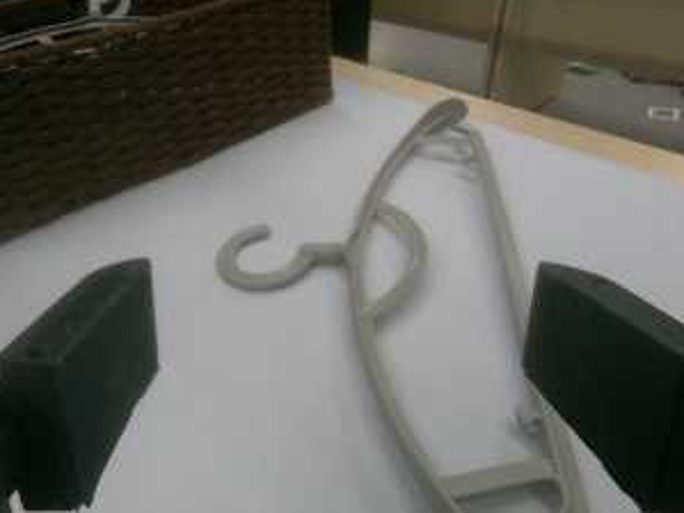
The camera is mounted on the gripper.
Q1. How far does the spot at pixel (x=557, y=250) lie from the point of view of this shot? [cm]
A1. 33 centimeters

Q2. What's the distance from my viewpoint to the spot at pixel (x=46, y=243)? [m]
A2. 0.34 meters

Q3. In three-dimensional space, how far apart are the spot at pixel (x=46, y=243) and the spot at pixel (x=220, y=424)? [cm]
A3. 21 centimeters

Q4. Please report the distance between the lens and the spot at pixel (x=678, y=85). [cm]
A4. 217 centimeters

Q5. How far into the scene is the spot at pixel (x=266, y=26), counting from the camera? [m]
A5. 0.43 meters

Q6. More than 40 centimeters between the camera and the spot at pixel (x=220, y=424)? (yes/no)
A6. no

